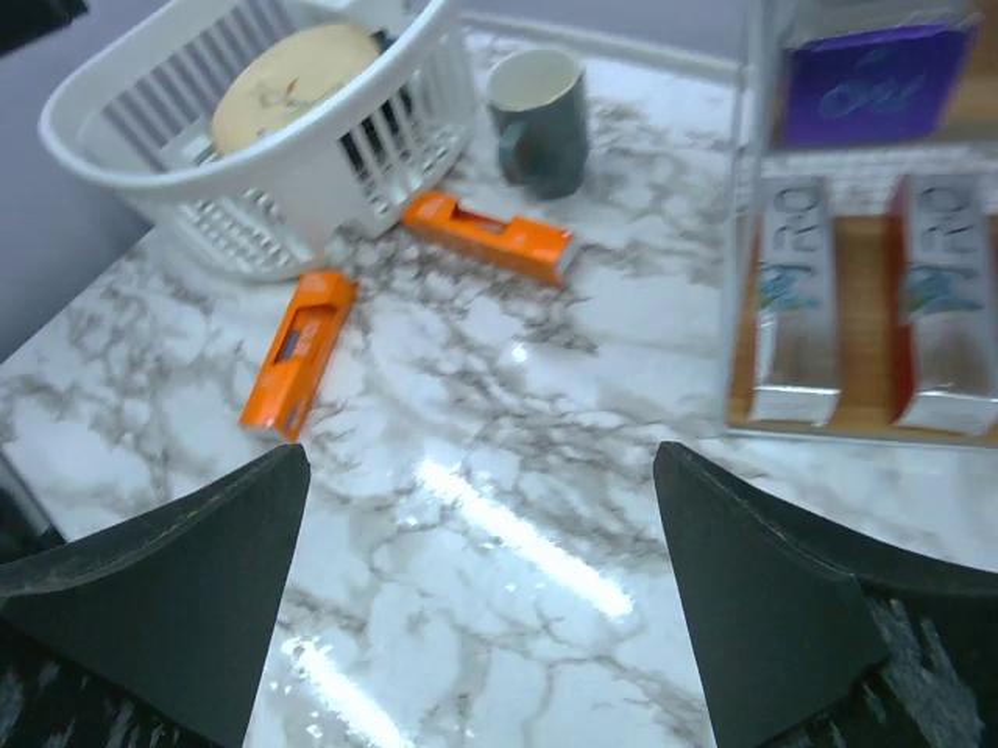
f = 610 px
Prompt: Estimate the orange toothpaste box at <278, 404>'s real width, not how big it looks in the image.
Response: ~0.048m.

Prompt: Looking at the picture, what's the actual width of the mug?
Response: ~0.078m.

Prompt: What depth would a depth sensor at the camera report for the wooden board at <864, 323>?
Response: ~0.425m.

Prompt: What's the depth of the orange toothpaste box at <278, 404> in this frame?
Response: ~0.488m.

